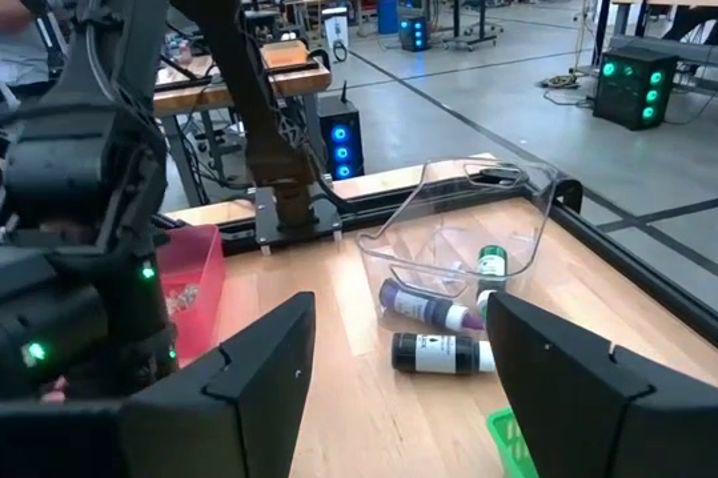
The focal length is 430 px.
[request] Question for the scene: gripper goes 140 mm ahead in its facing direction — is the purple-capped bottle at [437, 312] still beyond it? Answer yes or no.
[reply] yes
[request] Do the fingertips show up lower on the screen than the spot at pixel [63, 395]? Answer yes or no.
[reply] no
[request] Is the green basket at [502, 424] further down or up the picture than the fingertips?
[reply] down
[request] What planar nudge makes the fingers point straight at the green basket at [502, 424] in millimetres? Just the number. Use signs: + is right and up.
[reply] 88, -181
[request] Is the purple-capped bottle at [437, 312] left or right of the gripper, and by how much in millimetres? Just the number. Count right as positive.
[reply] 61
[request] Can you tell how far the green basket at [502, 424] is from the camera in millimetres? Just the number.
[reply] 311
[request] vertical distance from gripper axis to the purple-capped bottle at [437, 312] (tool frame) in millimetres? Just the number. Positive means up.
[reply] -170
